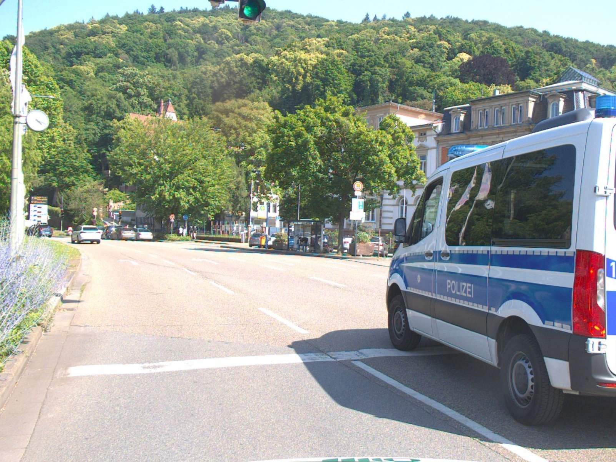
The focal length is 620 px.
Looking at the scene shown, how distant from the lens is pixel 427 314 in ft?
23.4

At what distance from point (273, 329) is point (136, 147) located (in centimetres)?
7092

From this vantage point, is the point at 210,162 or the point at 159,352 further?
the point at 210,162

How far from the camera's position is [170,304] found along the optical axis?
12762 mm

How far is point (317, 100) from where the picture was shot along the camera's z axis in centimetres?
4429

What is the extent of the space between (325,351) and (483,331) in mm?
2812

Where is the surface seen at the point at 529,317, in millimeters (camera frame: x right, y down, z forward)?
(1799, 673, 4984)

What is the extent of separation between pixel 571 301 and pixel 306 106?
37.2 meters

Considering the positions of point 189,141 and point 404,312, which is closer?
point 404,312

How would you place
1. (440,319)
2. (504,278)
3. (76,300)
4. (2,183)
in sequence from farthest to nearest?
1. (2,183)
2. (76,300)
3. (440,319)
4. (504,278)

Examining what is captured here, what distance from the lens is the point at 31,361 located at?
7.50m

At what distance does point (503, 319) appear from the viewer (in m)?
5.38

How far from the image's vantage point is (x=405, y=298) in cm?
804

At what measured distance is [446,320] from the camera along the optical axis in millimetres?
6709

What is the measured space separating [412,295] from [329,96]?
35.7 m

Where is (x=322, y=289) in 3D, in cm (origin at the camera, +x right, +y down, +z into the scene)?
(39, 146, 1626)

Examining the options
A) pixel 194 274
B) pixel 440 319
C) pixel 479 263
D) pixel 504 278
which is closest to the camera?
pixel 504 278

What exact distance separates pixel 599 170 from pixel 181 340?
626cm

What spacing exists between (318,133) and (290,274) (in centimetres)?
1968

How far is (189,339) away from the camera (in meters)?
8.90

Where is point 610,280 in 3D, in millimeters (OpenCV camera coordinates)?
(2025, 320, 4074)

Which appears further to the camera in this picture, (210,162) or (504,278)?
(210,162)

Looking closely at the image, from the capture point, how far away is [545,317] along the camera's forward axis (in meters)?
4.69
